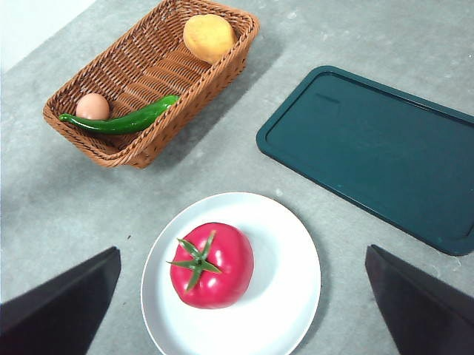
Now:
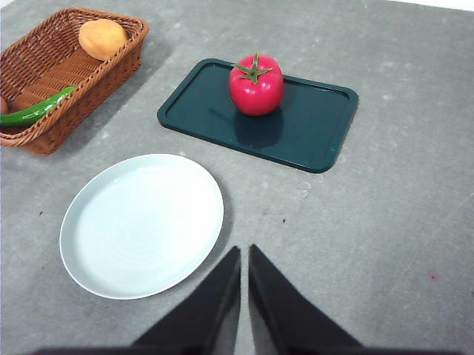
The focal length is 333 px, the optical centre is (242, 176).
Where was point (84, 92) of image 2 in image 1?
[182, 108]
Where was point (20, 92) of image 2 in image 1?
[122, 91]
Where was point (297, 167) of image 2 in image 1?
[424, 241]
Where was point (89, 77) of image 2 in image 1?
[190, 90]
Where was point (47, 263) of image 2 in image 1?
[129, 299]
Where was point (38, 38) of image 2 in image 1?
[143, 30]
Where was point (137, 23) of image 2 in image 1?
[247, 20]
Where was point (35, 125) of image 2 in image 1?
[131, 146]
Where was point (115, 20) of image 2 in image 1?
[224, 13]
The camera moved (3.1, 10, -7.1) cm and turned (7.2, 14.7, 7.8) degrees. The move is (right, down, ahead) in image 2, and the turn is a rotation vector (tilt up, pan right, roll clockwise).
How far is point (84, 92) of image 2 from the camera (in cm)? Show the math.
Match in image 1: (182, 108)
Lens distortion: small
Without the rotation = (182, 108) rotated by (-7.2, -14.7, -7.8) degrees = (83, 162)
Shift in y = 162 - 92 = 70 px
Pixels from centre = 162 - 176 = -14 px
Depth = (focal length * move down - pixels from centre * move ahead) / shift = (333 * 10 - (-14) * (-7.1)) / 70 = (3330 - 99.4) / 70 = 3230.6 / 70 = 46.2 cm
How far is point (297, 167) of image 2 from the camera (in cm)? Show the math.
Match in image 1: (424, 241)
Lens distortion: small
Without the rotation = (424, 241) rotated by (-7.2, -14.7, -7.8) degrees = (337, 259)
Shift in y = 259 - 167 = 92 px
Pixels from centre = 259 - 176 = 83 px
Depth = (focal length * move down - pixels from centre * move ahead) / shift = (333 * 10 - 83 * (-7.1)) / 92 = (3330 - (-589.3)) / 92 = 3919.3 / 92 = 42.6 cm
